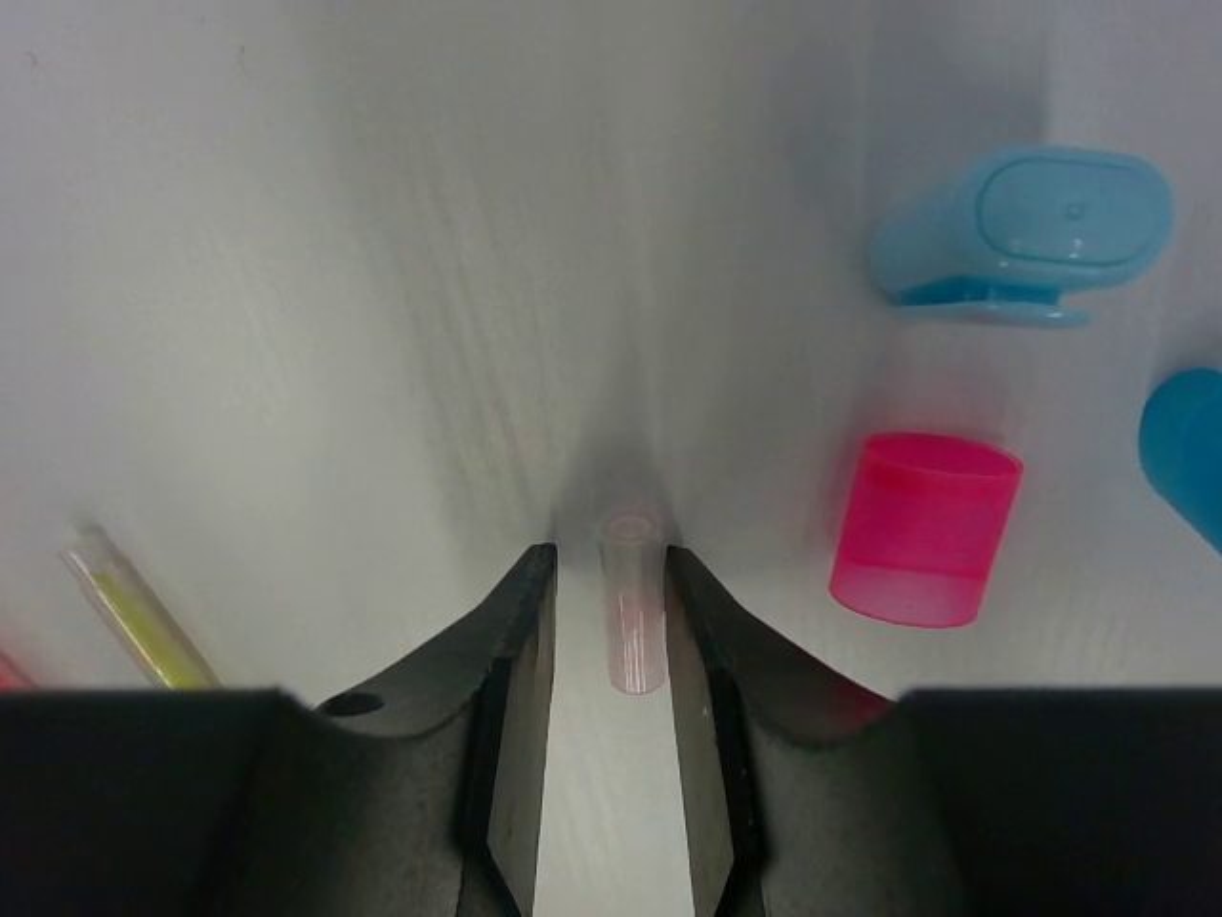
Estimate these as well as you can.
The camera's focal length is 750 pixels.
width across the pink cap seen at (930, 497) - 2.5 centimeters.
